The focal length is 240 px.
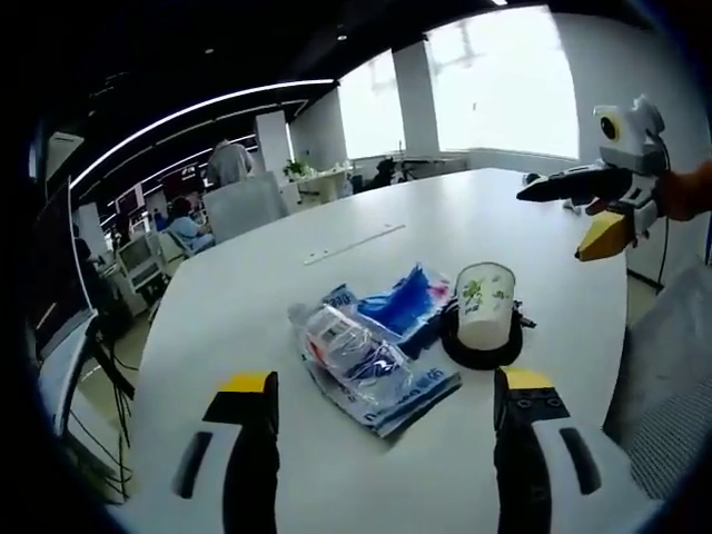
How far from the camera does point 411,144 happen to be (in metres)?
2.865

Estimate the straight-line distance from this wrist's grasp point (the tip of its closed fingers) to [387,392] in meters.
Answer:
0.097

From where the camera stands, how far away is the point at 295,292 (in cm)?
41.6

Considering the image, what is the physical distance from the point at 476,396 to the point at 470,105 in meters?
2.883

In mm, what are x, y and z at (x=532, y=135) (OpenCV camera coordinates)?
(1512, -1368, 1648)

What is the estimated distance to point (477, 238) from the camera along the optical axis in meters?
0.503

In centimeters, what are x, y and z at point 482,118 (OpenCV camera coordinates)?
(113.8, -171.0, 198.9)

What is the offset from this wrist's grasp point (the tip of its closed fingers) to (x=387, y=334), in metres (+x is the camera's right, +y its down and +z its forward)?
(0.012, 0.011, 0.111)

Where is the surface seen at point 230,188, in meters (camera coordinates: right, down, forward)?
(-0.806, -0.466, 1.037)

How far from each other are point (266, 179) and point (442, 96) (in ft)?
7.922

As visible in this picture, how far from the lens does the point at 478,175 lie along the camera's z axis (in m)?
1.355

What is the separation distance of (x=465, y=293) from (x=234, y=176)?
2.675 m

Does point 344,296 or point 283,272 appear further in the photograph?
point 283,272

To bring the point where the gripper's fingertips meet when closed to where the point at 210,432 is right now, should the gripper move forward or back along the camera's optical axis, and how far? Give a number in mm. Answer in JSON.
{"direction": "back", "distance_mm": 76}

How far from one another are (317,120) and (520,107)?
442.1cm

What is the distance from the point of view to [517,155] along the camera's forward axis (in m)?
1.839

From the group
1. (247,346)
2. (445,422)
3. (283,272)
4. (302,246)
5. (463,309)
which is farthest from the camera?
(302,246)

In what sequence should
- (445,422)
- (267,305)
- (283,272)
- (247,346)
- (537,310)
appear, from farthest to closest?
(283,272), (267,305), (247,346), (537,310), (445,422)

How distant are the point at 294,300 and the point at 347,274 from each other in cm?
11.4

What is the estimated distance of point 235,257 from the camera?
65.1 centimetres

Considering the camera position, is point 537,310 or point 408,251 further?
point 408,251

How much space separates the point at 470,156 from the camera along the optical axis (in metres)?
2.282

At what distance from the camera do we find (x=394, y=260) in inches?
18.33

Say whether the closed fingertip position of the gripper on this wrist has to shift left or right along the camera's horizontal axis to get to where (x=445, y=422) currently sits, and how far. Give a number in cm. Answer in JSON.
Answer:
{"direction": "right", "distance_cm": 6.3}

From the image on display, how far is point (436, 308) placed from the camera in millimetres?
280

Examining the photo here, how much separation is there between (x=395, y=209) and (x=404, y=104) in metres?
2.802
